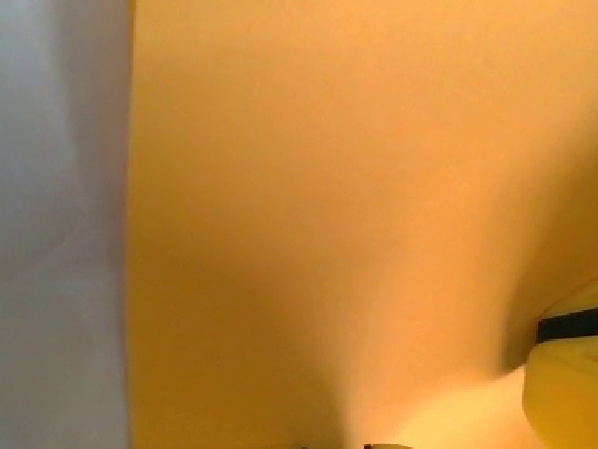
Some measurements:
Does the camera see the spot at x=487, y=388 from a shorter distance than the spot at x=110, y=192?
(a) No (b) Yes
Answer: (a)
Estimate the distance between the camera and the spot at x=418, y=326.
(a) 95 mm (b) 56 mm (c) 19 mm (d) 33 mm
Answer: (a)
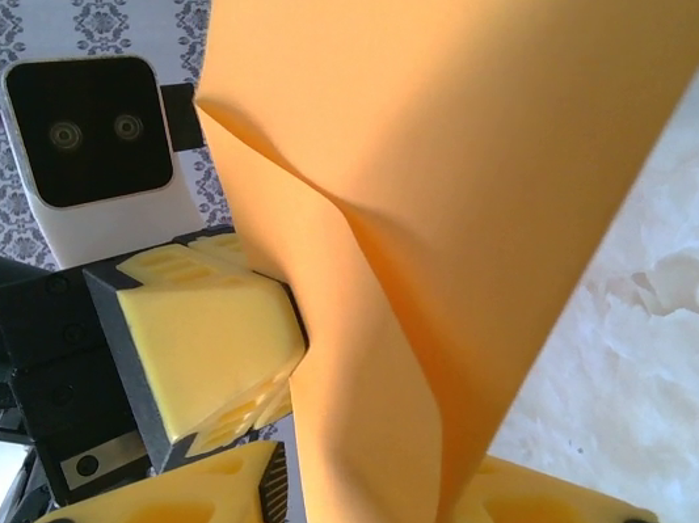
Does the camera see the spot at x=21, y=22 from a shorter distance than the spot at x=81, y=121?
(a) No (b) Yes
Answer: (a)
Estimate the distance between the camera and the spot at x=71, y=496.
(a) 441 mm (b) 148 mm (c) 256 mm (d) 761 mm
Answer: (b)
